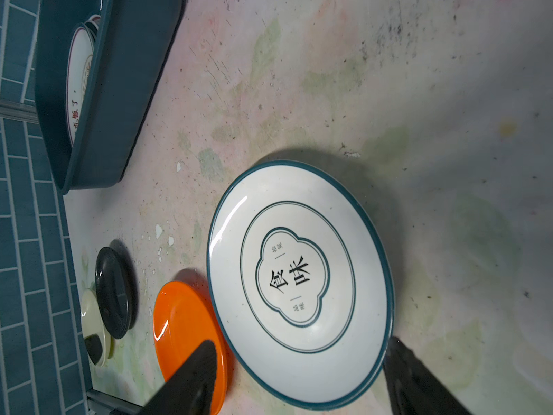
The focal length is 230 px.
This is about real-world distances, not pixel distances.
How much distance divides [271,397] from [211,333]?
0.091 metres

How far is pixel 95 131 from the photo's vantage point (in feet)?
1.048

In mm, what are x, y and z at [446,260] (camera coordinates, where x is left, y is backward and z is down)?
(-99, -127, 29)

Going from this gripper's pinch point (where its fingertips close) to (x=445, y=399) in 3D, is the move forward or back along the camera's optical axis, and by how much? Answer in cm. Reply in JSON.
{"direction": "back", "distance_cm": 3.4}

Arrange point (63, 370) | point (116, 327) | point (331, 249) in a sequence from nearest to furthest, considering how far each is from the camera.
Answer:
point (331, 249), point (116, 327), point (63, 370)

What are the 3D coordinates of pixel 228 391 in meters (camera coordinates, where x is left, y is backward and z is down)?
(0.053, -0.259, 0.193)

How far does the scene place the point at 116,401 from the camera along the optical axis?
1.635 ft

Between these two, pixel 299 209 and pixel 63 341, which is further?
pixel 63 341

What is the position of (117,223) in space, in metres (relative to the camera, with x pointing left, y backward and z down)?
(0.284, -0.447, 0.028)

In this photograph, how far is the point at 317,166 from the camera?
18.1cm

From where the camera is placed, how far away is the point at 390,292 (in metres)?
0.133

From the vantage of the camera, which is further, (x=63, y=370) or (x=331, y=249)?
(x=63, y=370)

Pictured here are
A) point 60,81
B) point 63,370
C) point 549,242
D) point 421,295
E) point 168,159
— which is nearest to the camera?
point 549,242

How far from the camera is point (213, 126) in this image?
26.1 centimetres

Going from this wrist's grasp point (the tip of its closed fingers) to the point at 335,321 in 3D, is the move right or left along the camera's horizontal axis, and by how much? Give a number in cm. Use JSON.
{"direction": "right", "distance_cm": 3.7}

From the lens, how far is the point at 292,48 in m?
0.193

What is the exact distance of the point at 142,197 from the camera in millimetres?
379

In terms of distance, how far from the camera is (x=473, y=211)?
119mm

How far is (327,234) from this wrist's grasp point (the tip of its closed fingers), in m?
0.092

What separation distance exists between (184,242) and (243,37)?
225 millimetres

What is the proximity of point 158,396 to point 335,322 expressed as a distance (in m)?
0.131

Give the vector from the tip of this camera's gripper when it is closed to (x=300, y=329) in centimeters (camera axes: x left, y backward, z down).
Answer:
(-1.3, -9.7, 4.0)

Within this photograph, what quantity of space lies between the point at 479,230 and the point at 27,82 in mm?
984

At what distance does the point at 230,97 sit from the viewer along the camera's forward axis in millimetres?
242

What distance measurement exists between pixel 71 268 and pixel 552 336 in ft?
3.060

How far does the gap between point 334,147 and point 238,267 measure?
0.139 metres

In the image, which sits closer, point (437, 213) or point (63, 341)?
point (437, 213)
